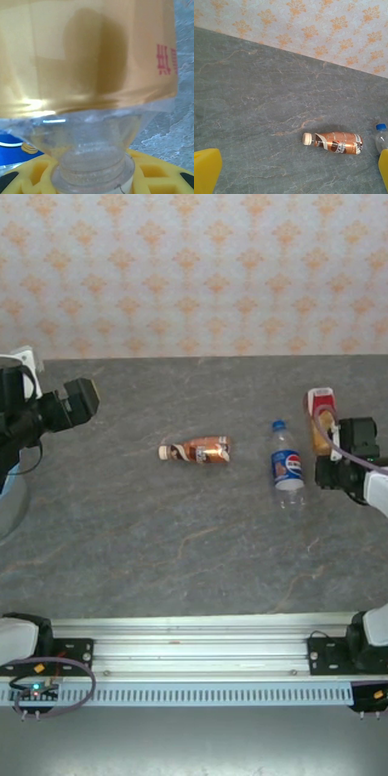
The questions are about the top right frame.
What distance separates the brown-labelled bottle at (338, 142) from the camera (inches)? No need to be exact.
around 16in
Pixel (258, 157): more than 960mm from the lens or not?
no
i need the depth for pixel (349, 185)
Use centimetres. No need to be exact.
around 43cm
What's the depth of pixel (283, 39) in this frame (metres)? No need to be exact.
around 0.56m
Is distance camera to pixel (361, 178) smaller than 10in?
no
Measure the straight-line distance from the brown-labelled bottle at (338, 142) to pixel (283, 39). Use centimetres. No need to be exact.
around 38cm
